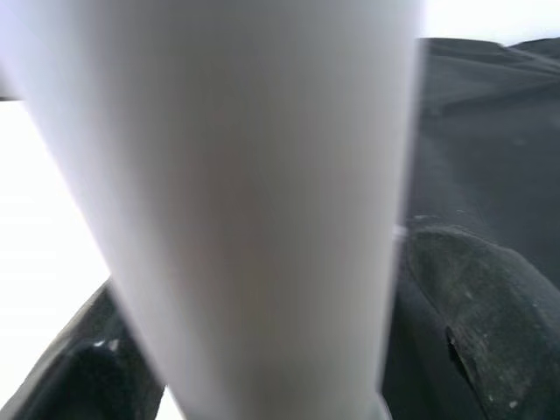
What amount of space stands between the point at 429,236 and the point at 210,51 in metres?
0.063

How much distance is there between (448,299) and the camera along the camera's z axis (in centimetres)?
7.3

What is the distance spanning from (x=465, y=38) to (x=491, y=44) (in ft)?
0.099

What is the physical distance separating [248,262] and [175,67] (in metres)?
0.029

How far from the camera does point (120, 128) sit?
4.2 cm

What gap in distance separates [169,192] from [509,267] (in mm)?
59

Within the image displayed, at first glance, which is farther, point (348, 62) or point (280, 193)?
point (348, 62)

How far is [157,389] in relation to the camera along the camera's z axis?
0.224ft

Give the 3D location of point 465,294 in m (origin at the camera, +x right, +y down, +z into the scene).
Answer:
(0.036, 0.017, 0.069)

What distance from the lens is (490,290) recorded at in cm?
6.4

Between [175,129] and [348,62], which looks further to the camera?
[348,62]

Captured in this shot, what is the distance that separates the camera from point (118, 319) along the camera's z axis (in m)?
0.062

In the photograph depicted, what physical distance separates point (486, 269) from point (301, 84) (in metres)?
0.049

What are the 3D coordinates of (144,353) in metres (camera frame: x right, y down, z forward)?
(-0.025, 0.028, 0.066)

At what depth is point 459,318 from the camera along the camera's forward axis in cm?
6.9

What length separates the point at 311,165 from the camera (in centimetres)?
5.3

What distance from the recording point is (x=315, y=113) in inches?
1.97

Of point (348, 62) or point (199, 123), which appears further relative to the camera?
point (348, 62)

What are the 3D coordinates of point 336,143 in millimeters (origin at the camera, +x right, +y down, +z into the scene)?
(10, -11, 64)

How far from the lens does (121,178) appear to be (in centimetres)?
4.9

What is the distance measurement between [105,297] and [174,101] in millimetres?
43
